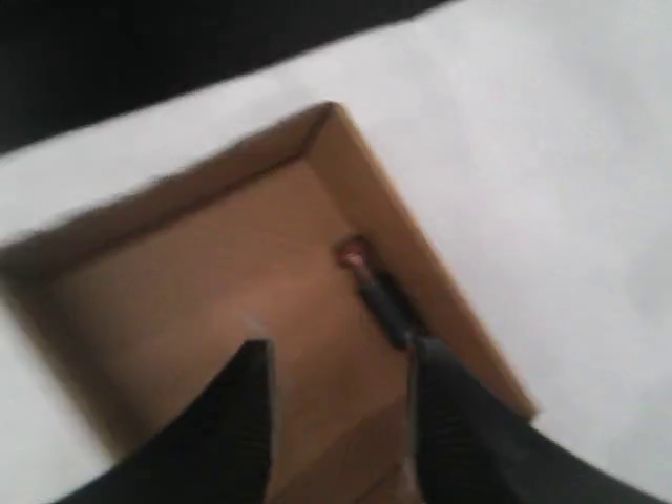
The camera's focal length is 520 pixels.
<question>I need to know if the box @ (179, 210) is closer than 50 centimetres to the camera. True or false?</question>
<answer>True.</answer>
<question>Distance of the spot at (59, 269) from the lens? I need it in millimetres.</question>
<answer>~191 millimetres.</answer>
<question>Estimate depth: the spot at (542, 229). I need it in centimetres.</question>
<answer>~29.6 centimetres.</answer>
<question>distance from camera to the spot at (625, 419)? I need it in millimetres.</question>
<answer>~298 millimetres.</answer>
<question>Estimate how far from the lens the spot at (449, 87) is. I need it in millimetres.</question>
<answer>~283 millimetres.</answer>
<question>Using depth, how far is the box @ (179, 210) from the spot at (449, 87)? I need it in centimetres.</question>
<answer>~16.0 centimetres.</answer>
